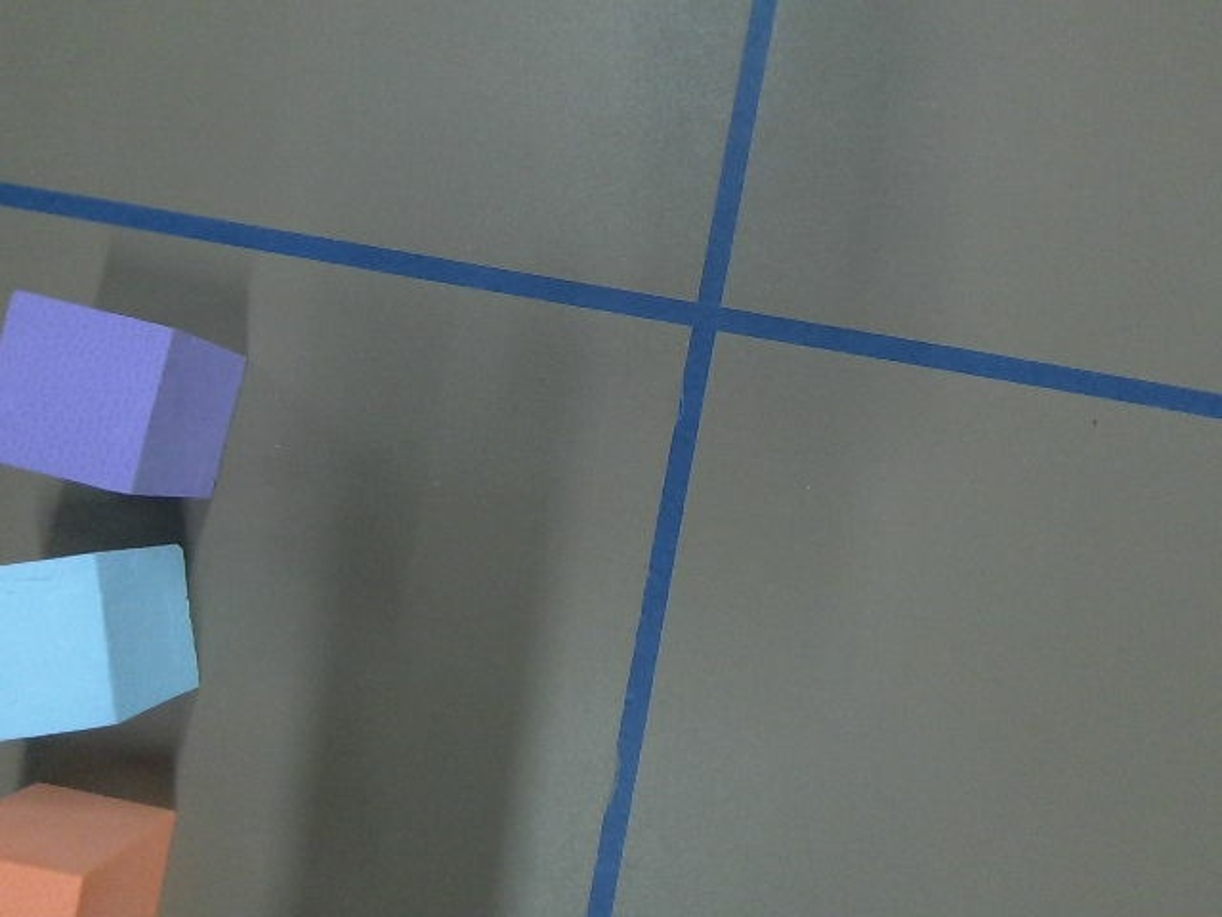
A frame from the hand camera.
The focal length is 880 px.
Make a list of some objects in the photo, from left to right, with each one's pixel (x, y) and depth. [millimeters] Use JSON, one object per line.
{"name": "orange cube", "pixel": [63, 853], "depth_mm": 312}
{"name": "light blue cube", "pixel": [88, 640], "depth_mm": 297}
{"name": "purple cube", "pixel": [113, 402], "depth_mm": 309}

